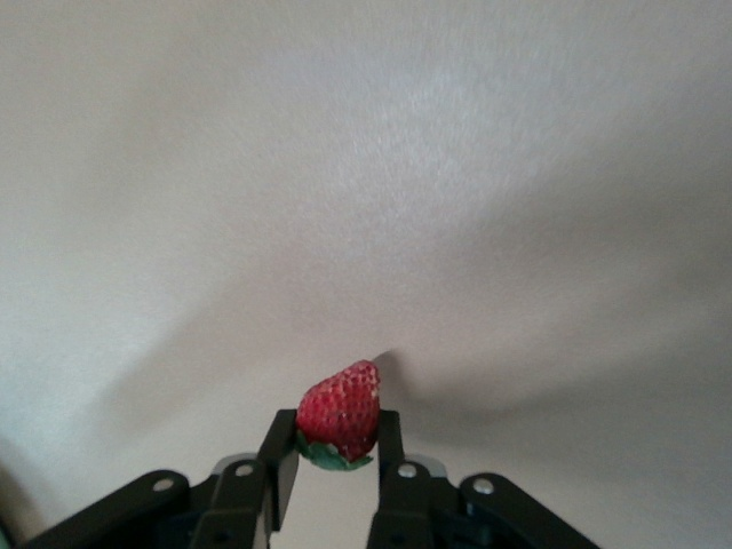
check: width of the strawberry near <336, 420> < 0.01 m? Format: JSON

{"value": false}

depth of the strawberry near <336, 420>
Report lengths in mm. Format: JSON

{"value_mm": 142}

